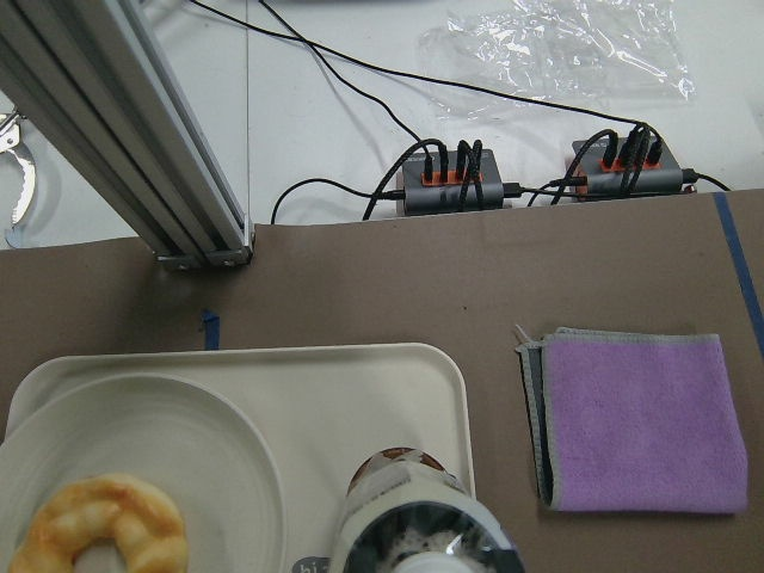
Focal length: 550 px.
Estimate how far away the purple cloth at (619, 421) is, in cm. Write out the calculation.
Physical size: about 12.3 cm
Edge pixels: (546, 421), (737, 421)
Size in pixels = 737 - 546 = 191 px
Distance from the camera = focal length * physical size / size in pixels = 550 * 12.3 / 191 = 35.4 cm
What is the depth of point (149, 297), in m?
0.408
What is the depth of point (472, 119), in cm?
58.8
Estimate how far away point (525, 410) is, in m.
0.382
